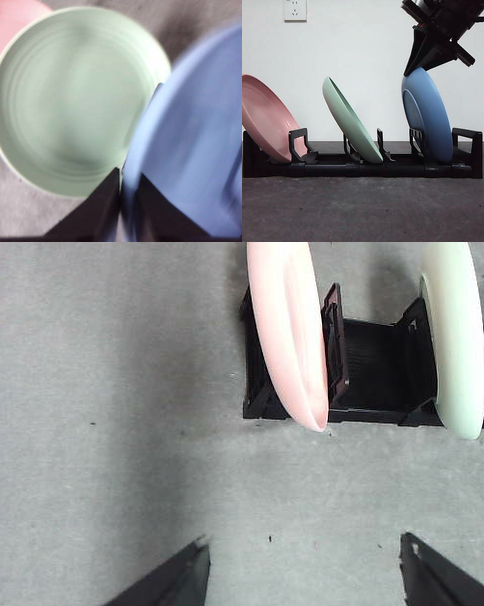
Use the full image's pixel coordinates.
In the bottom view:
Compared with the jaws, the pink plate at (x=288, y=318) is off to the left.
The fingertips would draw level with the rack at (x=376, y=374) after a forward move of 36.2 cm.
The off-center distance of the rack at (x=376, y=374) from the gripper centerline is 7.4 cm right.
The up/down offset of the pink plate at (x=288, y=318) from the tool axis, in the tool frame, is 4.7 cm up.
